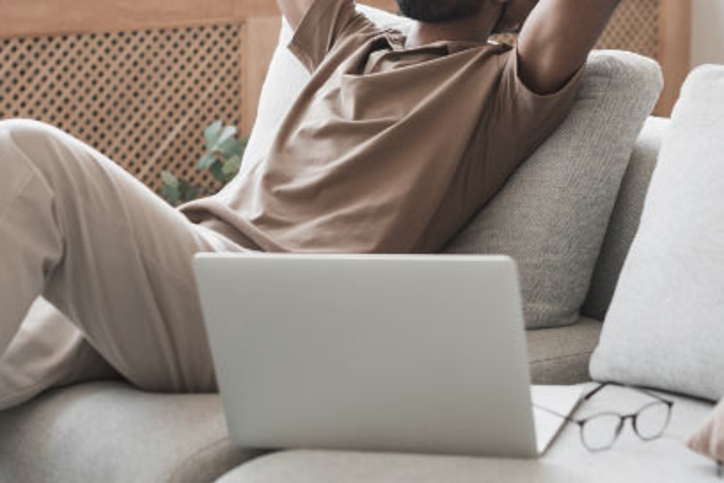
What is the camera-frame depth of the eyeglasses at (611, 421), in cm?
183.4
